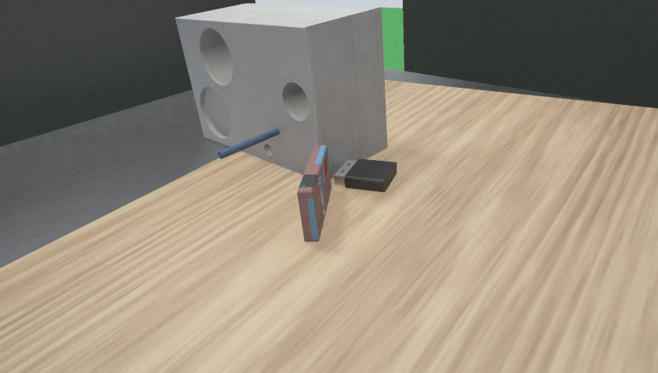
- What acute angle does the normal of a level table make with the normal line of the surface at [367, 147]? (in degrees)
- 90 degrees.
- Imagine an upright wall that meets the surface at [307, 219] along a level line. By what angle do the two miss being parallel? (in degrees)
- 0 degrees.
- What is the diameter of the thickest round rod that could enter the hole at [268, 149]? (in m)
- 0.011 meters.
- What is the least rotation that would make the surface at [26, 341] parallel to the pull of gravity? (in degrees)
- 90 degrees.
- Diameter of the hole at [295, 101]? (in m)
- 0.029 meters.
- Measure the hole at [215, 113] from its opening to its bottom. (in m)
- 0.005 meters.
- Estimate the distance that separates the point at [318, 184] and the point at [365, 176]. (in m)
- 0.057 meters.
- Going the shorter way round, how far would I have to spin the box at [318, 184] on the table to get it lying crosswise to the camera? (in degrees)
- 83 degrees.
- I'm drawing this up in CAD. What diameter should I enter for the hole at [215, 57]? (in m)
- 0.048 meters.
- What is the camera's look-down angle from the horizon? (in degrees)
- 28 degrees.
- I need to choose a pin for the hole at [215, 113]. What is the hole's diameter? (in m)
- 0.050 meters.
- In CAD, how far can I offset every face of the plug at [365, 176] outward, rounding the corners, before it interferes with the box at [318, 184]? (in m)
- 0.005 meters.
